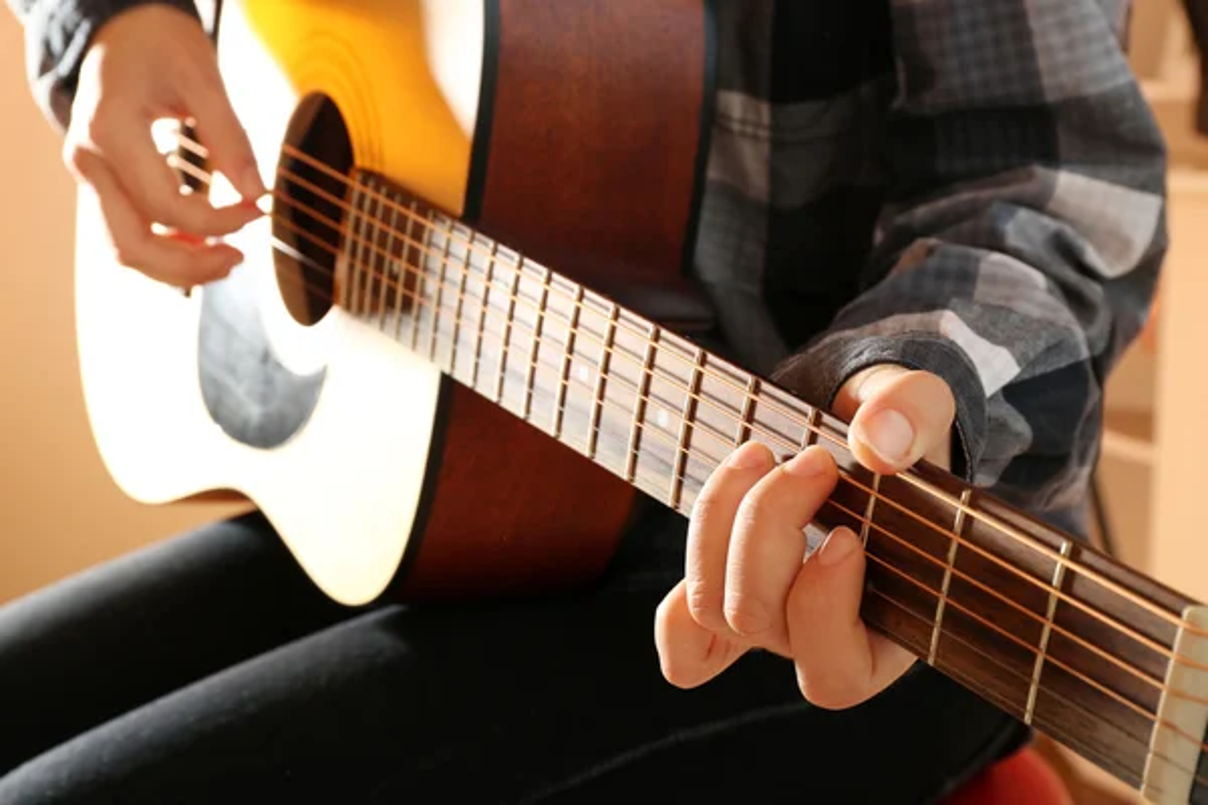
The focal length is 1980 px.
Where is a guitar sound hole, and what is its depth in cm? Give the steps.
Pixel: (311, 208)
Endpoints: (305, 325), (319, 95)
Apparent size = √((319 - 305)² + (325 - 95)²) = 230 px
Real size ≈ 9.8 cm
Depth = focal length × real size / apparent size = 1980 × 9.8 / 230 = 84.4 cm
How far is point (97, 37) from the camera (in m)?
0.859
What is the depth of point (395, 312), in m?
0.772
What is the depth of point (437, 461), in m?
0.761
